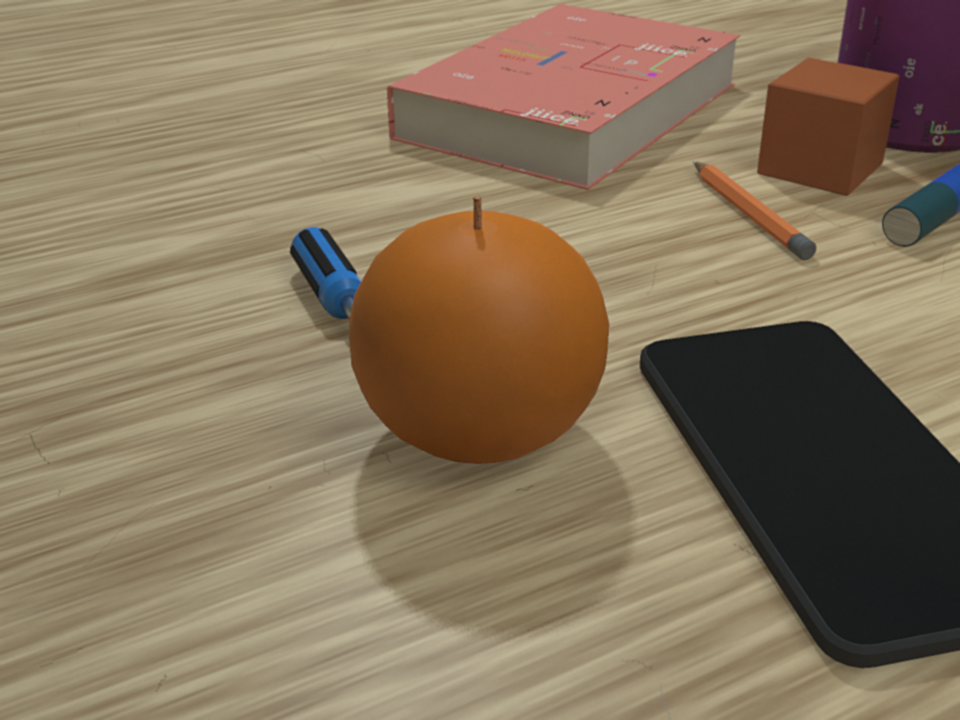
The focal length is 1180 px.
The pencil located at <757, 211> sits 52.2 centimetres from the camera.
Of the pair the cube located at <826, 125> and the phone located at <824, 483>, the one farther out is the cube.
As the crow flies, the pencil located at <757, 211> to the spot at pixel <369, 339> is 23.9 centimetres.
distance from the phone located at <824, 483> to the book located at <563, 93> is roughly 29.2 centimetres
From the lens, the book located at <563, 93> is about 58.6 centimetres away.
